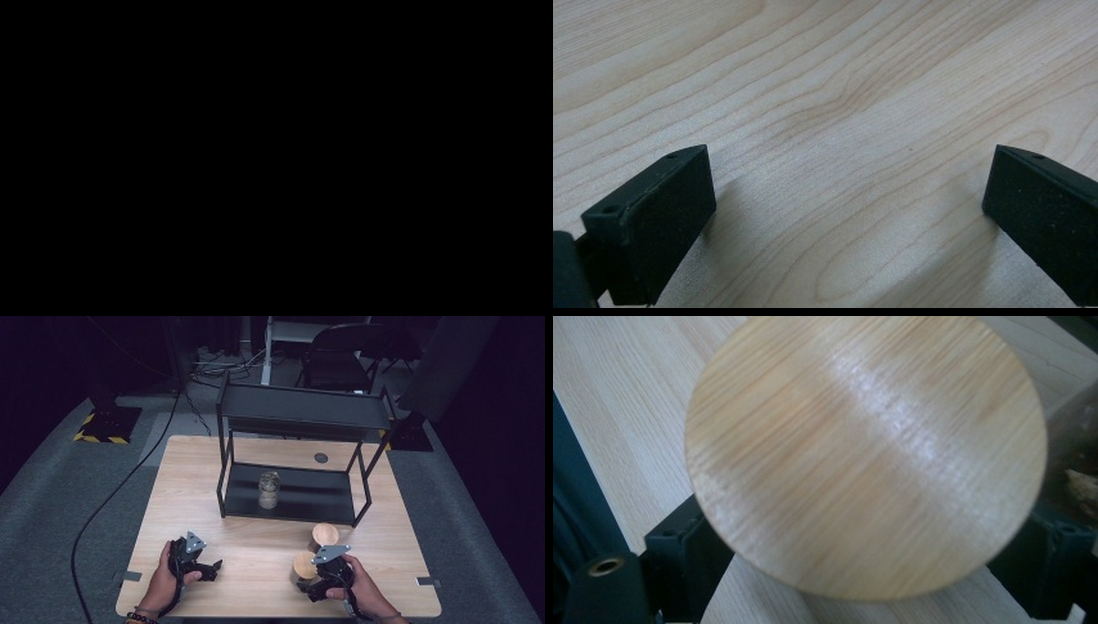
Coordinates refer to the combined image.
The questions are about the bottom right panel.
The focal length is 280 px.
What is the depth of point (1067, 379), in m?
0.15
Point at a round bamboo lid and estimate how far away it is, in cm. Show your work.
Location: (868, 455)
Opposite edges: (687, 458), (1046, 458)
Size in pixels = 1046 - 687 = 359 px
Physical size ~ 6.4 cm
Distance from the camera = focal length * physical size / size in pixels = 280 * 6.4 / 359 = 5.0 cm
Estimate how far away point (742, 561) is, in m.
0.13
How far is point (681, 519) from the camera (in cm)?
6.7
